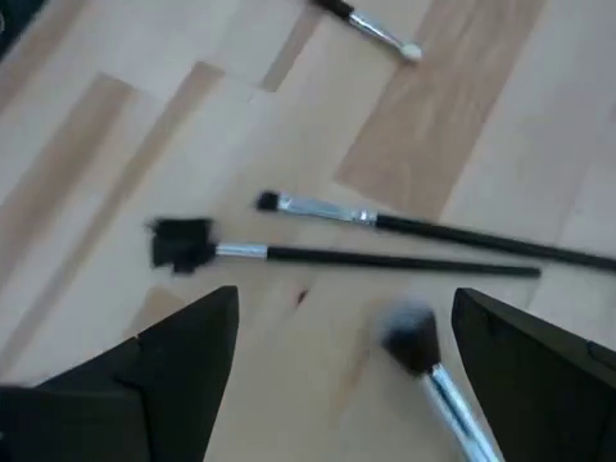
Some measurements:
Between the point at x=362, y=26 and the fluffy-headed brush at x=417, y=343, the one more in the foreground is the fluffy-headed brush at x=417, y=343.
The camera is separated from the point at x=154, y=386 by 0.062 m.
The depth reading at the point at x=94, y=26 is 0.212 m.
